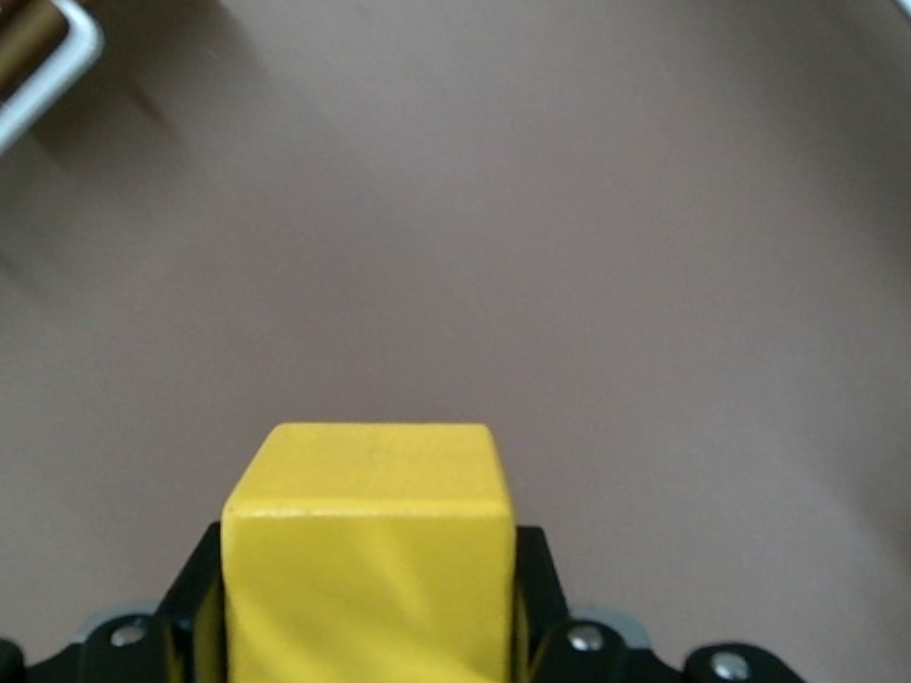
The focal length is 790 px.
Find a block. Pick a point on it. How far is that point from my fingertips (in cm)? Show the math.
Where the fingertips would meet: pixel (382, 569), depth ≈ 16.4 cm
Block: pixel (368, 538), depth ≈ 13.5 cm
Forward = object depth - fingertip depth = 13.5 - 16.4 = -2.9 cm
Right of the fingertips ≈ 0.0 cm
Down from the fingertips ≈ -1.6 cm
Total distance = √(forward² + right² + down²) = √((-2.9)² + 0.0² + (-1.6)²) = 3.3 cm
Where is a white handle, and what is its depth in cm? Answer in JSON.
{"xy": [72, 58], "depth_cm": 45.6}
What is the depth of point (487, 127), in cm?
59.6
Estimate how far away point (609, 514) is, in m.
0.617
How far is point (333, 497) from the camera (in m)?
0.138
